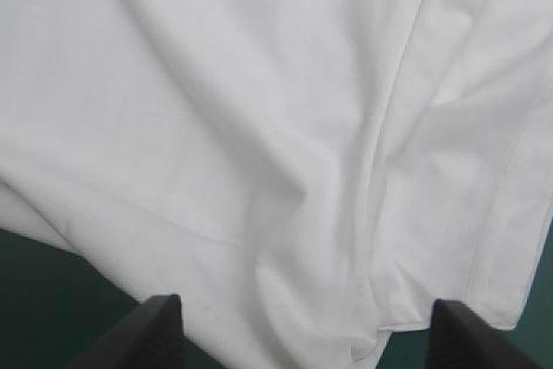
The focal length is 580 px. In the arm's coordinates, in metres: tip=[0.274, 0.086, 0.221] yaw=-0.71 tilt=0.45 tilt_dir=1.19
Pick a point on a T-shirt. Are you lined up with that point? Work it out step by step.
T-shirt: at (275, 141)
Where the gripper would land: (344, 280)
Error right in the image ≈ -0.032 m
Error up in the image ≈ 0.060 m
Image right, in the arm's axes = (cos(yaw), sin(yaw)) = (cos(-0.71), sin(-0.71)) = (0.758, -0.652)
Image up, in the arm's axes = (-sin(yaw), cos(yaw)) = (0.652, 0.758)
Move = error right × image right + error up × image up = -0.032 × (0.758, -0.652) + 0.060 × (0.652, 0.758) = (0.015, 0.066) m
Target = tip + move = (0.274, 0.086) + (0.015, 0.066) = (0.289, 0.152) m
Length of the move = √(0.015² + 0.066²) = 0.068 m
Lined up (within 0.02 m)? 0.068 ≥ 0.02, so no
